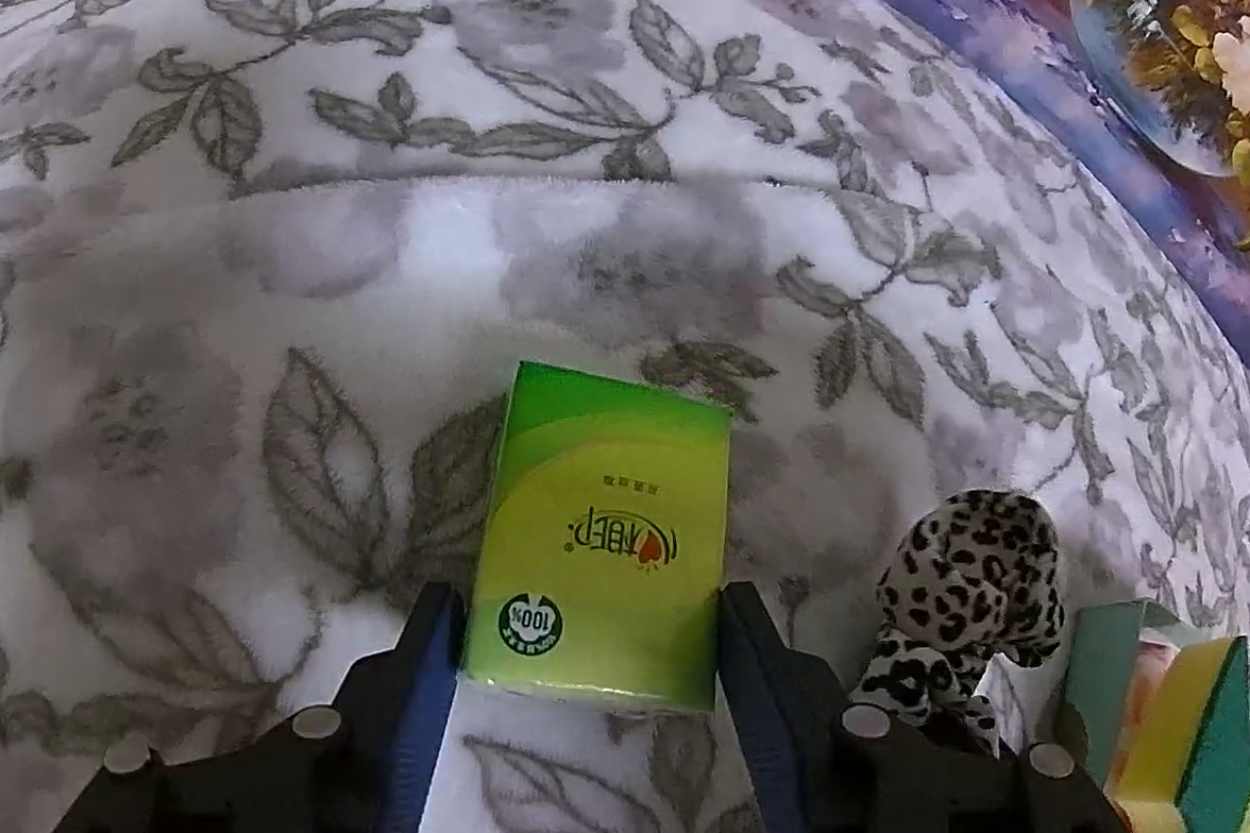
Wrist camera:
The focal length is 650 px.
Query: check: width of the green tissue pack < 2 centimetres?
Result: No
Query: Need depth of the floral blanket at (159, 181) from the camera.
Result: 13.6 centimetres
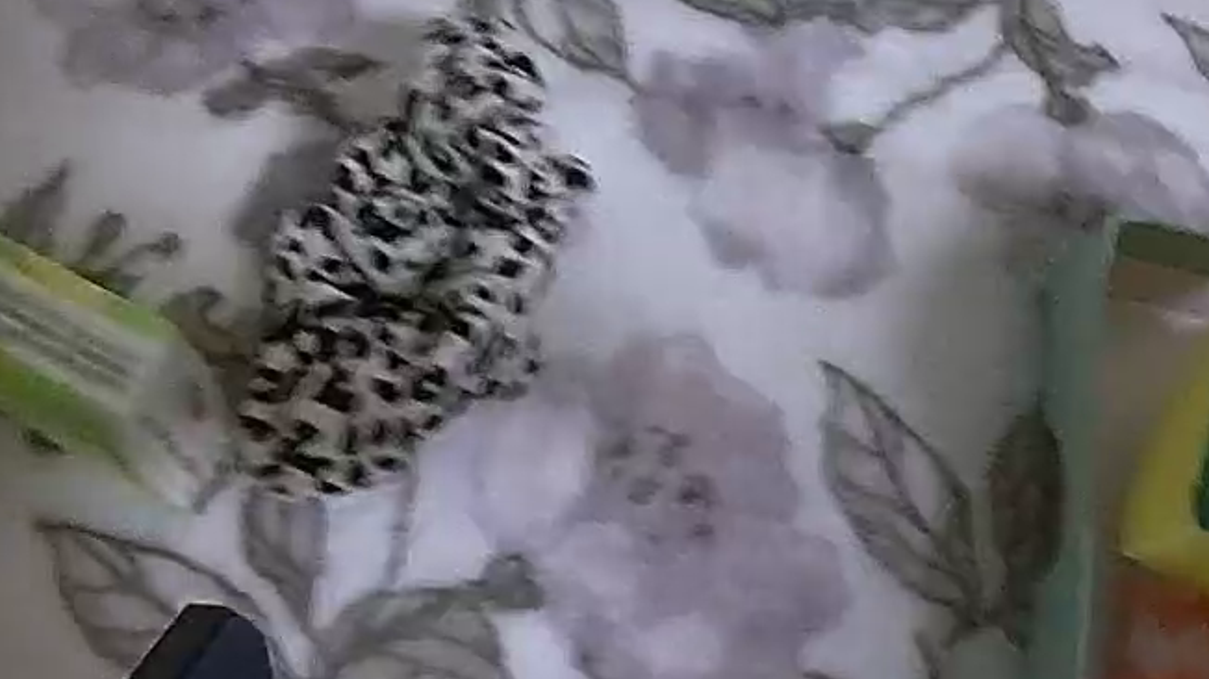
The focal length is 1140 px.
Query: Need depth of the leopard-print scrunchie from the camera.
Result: 19.2 centimetres
